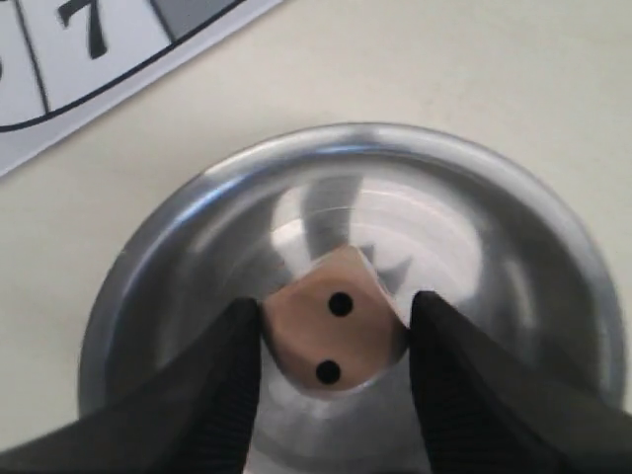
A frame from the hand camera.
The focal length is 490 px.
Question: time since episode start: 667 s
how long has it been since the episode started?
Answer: it's been 667 seconds since the episode started.

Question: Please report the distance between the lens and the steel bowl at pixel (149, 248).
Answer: I'd estimate 15.2 cm.

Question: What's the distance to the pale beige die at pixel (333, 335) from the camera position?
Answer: The depth is 11.1 cm.

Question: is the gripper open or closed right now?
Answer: closed on a dotted block

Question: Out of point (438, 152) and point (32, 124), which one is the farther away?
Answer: point (32, 124)

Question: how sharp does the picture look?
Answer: it's a bit soft and blurry overall, but the main shapes are still easy to make out.

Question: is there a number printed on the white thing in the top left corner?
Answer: yes, there's a black 7 printed on it.

